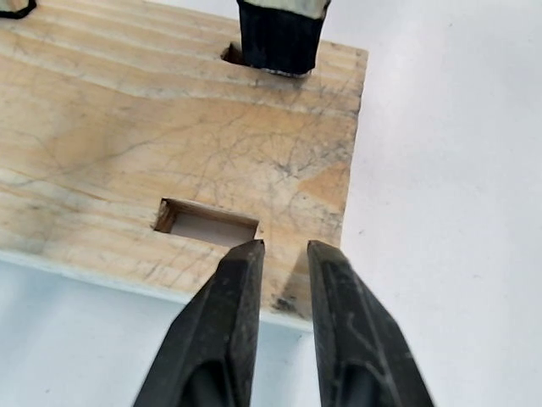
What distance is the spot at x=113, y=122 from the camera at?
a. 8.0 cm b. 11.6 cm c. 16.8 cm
b.
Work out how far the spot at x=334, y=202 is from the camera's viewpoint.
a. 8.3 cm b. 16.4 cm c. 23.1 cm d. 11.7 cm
d.
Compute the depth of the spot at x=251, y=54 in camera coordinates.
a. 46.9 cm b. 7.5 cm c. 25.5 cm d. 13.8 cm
d.
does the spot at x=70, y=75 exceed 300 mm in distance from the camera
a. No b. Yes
a.
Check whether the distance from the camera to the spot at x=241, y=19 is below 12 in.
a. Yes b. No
a.
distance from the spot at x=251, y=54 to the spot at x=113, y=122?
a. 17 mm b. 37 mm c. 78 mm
c.
